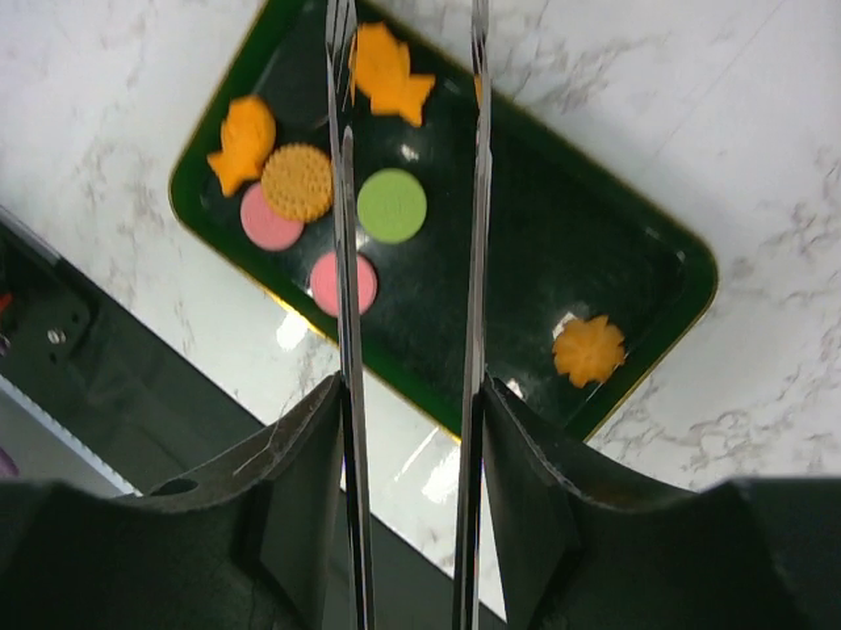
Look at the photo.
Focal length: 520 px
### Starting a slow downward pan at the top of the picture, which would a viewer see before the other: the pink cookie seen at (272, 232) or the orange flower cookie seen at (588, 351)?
the pink cookie

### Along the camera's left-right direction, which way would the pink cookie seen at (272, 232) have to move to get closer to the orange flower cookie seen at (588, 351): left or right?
right

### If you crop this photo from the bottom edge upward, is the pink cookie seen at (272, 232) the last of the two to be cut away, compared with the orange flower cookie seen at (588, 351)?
yes

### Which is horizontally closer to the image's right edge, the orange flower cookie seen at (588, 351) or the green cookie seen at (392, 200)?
the orange flower cookie

